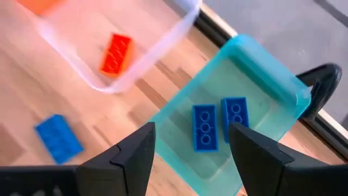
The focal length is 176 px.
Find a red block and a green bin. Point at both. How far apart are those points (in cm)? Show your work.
Red block: at (116, 53), depth ≈ 26.4 cm
Green bin: at (255, 65), depth ≈ 25.7 cm
Gap in the image plane ≈ 20.7 cm
Depth gap = 26.4 - 25.7 = 0.7 cm
Straight-line distance = √(gap in the image plane² + depth gap²) = √(20.7² + 0.7²) = 20.7 cm
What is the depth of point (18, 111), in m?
0.260
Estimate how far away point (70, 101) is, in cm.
26.7
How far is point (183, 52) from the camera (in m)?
0.291
